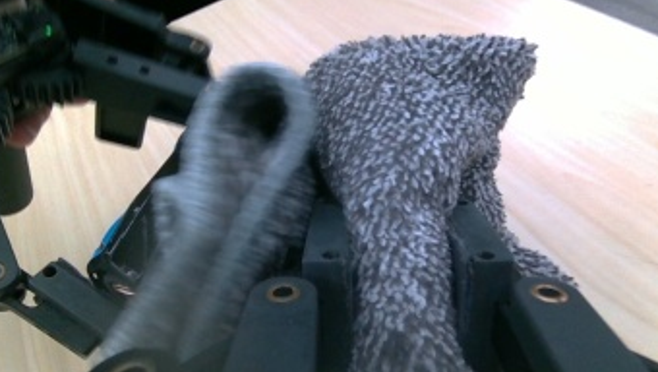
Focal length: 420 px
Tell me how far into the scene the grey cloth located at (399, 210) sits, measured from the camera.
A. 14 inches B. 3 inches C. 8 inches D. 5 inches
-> B
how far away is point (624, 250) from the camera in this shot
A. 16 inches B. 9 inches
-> B
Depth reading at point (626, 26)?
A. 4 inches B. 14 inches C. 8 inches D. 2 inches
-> B
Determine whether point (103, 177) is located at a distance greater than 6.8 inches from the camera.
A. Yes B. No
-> A
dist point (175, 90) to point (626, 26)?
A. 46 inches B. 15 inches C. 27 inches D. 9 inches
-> B
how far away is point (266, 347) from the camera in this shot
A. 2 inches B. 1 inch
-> A
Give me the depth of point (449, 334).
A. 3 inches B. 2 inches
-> A
